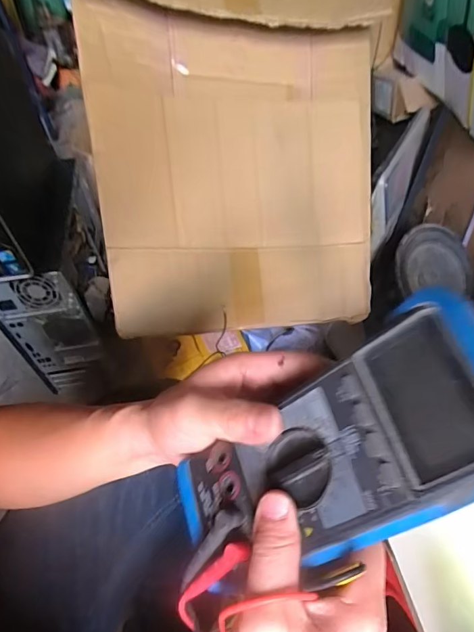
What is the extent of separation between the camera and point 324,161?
713mm

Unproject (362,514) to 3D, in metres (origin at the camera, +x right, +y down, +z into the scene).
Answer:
(0.060, 0.095, 0.179)

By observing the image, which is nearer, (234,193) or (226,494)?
(226,494)

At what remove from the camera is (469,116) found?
862 millimetres

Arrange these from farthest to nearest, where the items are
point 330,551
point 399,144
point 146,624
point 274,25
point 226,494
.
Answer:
point 399,144 → point 274,25 → point 146,624 → point 226,494 → point 330,551

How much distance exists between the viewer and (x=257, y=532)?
7.72 inches

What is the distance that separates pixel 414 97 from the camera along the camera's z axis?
3.260 ft

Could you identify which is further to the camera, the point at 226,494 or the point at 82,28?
the point at 82,28

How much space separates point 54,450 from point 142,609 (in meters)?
0.31

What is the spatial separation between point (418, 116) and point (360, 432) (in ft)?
3.15

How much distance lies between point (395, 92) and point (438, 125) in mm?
124

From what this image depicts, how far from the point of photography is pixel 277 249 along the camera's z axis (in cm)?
70.6

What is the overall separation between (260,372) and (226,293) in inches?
16.55

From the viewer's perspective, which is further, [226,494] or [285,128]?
[285,128]

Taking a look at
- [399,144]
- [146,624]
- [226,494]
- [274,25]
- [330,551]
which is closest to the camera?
[330,551]

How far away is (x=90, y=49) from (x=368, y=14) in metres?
0.38

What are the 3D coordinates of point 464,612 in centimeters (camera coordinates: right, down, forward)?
(18.3, 23.6, 27.6)

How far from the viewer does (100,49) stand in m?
0.71

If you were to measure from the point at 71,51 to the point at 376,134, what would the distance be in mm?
1861

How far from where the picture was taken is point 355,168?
713 mm

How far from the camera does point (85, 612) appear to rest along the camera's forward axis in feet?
1.19

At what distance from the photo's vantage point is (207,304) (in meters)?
0.68

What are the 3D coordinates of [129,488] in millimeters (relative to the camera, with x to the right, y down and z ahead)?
(-98, 165, 379)
